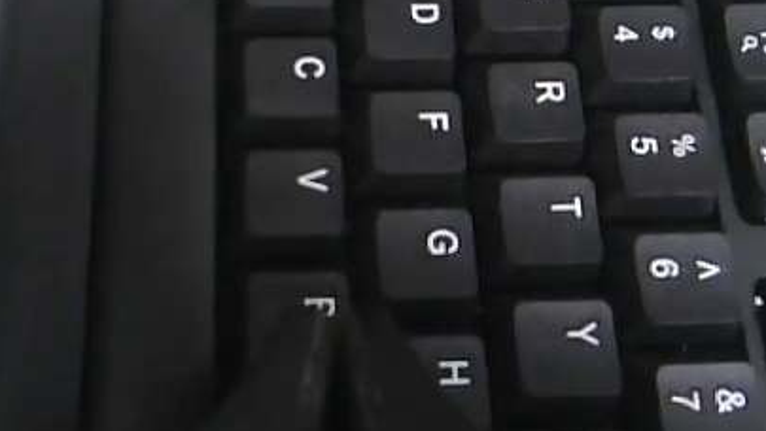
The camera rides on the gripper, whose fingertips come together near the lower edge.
(1) What is the two-direction offset between the gripper axis and the keyboard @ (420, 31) in millimeters?
Solution: right 14 mm / up 41 mm
(2) How much approach distance remains between the fingertips and the keyboard in millimeters?
Solution: 46 mm
